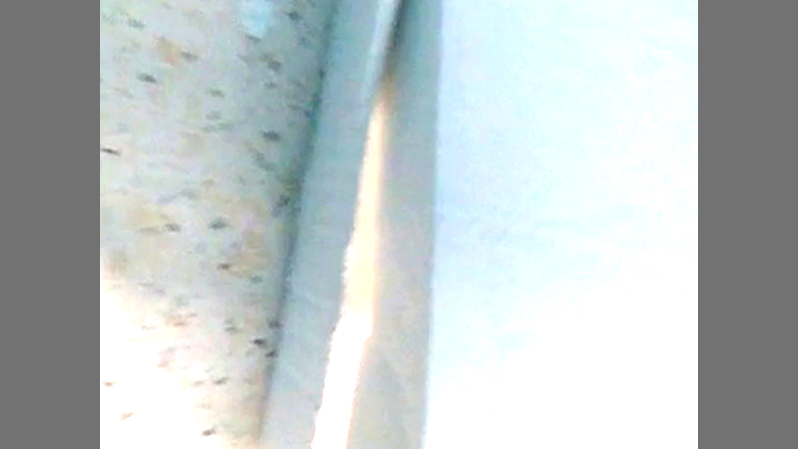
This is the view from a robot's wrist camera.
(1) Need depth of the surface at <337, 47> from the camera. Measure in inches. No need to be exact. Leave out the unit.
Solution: 6
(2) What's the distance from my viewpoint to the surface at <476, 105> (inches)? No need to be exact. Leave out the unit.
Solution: 5
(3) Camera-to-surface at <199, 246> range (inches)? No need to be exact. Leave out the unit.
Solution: 6
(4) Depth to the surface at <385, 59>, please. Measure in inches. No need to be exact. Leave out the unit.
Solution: 6
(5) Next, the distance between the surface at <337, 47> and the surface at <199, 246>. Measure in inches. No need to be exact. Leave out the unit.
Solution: 2
